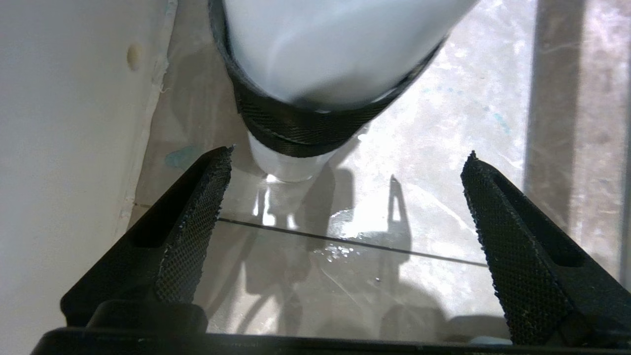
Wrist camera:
What's the distance between the spot at pixel (353, 195) and the spot at pixel (178, 79)?
(A) 64 mm
(B) 40 mm
(C) 165 mm
(D) 103 mm
(C) 165 mm
How much distance separates the camera from the spot at pixel (378, 139)?
(A) 400 mm
(B) 608 mm
(C) 264 mm
(D) 923 mm
(C) 264 mm
Quick one: depth of the spot at pixel (572, 213)?
(A) 107 mm
(B) 49 mm
(C) 22 mm
(D) 235 mm
(D) 235 mm
I'd like the distance from the camera to the spot at pixel (556, 187).
(A) 138 mm
(B) 250 mm
(C) 76 mm
(D) 454 mm
(B) 250 mm
